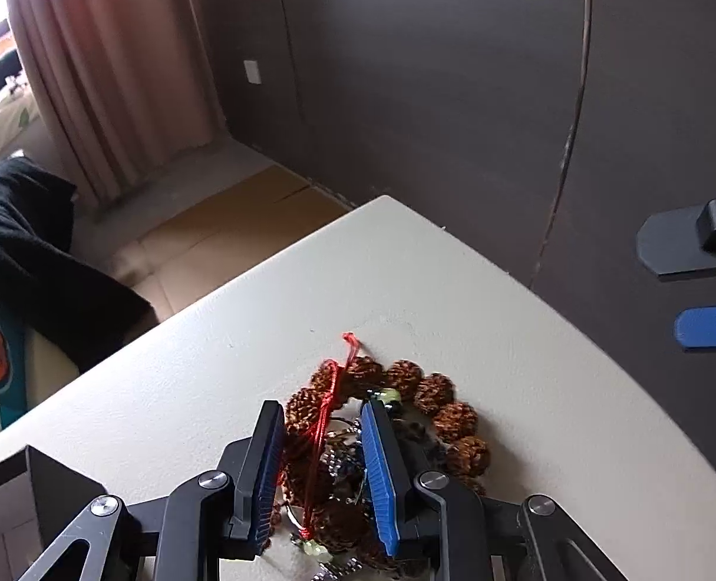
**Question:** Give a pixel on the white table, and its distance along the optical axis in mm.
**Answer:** (524, 391), 160 mm

